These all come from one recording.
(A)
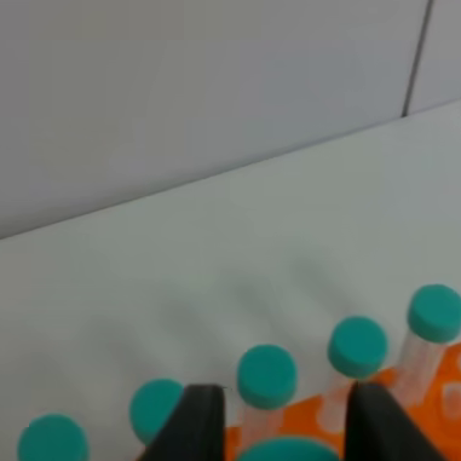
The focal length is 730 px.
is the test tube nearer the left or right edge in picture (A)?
right
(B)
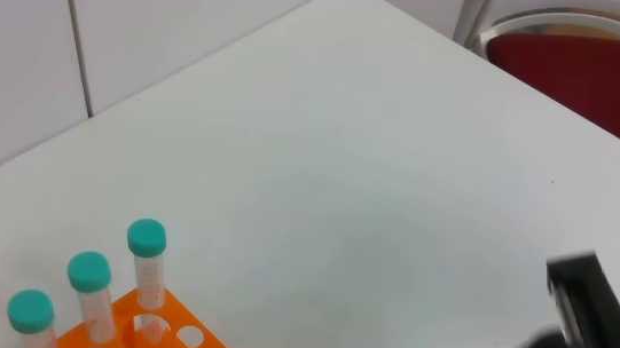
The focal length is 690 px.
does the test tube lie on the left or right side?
left
